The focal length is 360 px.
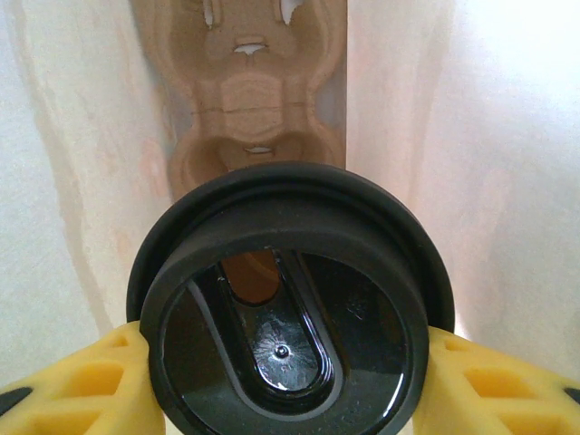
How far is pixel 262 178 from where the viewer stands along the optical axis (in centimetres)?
8.7

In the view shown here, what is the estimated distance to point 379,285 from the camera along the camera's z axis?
7.3 cm

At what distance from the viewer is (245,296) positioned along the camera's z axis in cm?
8.2

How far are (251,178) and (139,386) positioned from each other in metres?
0.050

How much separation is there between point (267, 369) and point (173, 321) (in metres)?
0.025

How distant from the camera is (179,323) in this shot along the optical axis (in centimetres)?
7.8

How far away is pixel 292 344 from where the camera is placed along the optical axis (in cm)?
8.4

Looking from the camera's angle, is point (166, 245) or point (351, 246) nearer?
point (351, 246)

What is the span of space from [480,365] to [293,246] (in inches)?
1.74

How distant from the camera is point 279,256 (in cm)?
7.6

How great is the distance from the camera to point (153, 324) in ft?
0.254

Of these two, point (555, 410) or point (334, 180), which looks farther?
point (334, 180)

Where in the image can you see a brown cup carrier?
[245, 100]

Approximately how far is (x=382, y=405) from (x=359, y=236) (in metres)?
0.039

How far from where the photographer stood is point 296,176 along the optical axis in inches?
3.40

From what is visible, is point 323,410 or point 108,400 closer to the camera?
point 108,400

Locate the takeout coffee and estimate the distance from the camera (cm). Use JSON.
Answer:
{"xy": [290, 308], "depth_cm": 8.2}

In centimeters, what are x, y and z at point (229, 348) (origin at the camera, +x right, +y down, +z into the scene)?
(-1.5, 3.1, 8.1)

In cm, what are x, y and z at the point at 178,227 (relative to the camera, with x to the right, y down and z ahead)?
(-2.9, 0.3, 9.1)
